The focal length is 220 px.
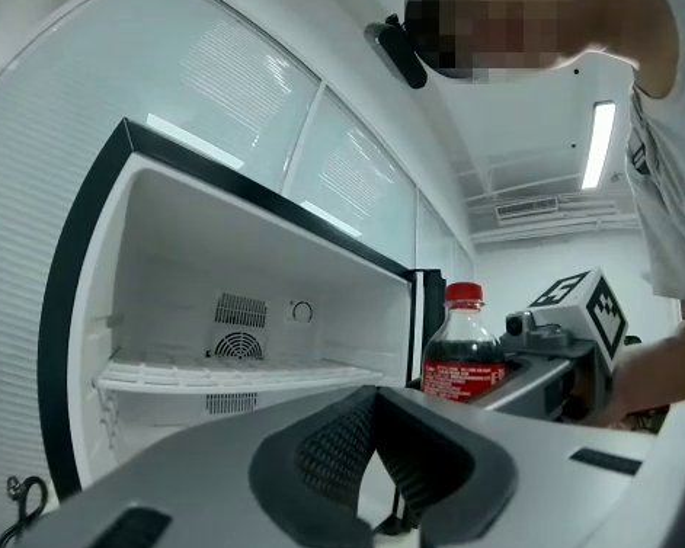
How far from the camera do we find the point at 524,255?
2565 mm

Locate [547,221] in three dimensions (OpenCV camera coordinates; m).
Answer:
(2.718, -0.763, 2.171)

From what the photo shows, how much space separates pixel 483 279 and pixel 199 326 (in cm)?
342.9

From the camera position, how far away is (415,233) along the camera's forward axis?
1571 millimetres

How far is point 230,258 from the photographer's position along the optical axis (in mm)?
299

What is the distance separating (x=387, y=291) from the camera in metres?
0.37

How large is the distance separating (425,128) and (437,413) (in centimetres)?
256.2

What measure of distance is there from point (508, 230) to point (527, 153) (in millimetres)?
1073

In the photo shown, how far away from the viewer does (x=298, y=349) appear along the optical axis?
425mm

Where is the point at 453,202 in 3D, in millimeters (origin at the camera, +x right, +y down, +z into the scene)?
(1282, -865, 2331)

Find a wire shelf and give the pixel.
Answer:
(229,378)

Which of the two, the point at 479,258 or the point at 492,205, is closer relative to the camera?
the point at 492,205

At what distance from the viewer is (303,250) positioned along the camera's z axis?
0.25m

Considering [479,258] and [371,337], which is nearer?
[371,337]

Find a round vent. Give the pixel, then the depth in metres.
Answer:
(237, 348), 0.335 metres

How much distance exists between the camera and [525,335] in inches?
5.70

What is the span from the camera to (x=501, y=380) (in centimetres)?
11.0

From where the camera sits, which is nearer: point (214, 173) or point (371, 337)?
point (214, 173)

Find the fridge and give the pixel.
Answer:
[170,279]

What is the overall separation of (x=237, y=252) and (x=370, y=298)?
9.02 inches
